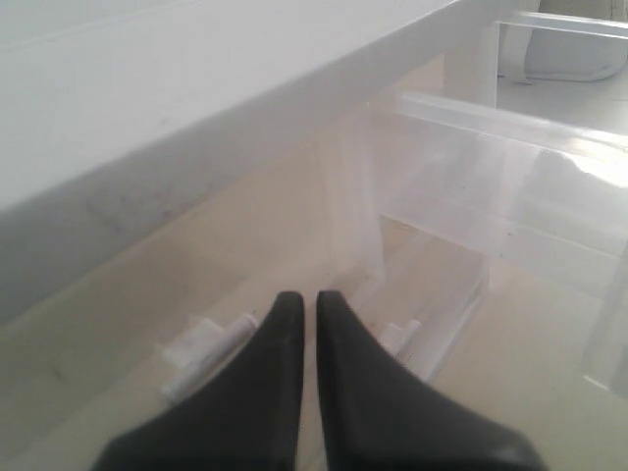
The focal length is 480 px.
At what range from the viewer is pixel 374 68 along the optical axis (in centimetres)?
14.6

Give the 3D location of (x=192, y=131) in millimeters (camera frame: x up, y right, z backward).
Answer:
(16, -24, -95)

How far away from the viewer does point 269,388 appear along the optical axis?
71mm

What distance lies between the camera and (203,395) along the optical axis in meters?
0.07

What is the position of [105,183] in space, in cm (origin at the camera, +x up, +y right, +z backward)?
(0.5, -3.5, -8.2)

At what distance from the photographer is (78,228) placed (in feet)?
0.26

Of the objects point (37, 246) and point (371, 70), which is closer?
point (37, 246)

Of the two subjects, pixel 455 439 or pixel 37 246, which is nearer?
pixel 455 439

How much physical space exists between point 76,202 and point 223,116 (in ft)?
0.11

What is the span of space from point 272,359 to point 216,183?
1.55 inches

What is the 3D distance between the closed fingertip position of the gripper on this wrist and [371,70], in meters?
0.08

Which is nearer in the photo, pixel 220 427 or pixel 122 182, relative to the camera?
pixel 220 427

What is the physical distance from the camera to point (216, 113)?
100mm

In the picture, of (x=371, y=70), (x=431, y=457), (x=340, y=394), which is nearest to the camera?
(x=431, y=457)

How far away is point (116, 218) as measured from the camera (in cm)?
8.5

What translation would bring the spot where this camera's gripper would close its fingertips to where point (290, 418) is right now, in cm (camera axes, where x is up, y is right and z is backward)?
(0.6, -0.4, 5.9)

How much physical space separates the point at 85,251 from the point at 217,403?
0.116 ft

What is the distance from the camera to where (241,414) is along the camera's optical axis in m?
0.06

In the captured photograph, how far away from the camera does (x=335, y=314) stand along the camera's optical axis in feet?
0.32

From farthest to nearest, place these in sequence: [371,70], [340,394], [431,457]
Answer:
[371,70], [340,394], [431,457]

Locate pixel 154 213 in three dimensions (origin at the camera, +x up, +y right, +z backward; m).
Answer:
(0.000, -0.029, -0.090)

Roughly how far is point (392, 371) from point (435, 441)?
2.4cm

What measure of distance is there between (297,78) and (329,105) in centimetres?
1.5

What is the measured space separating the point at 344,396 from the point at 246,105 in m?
0.07

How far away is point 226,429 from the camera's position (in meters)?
0.06
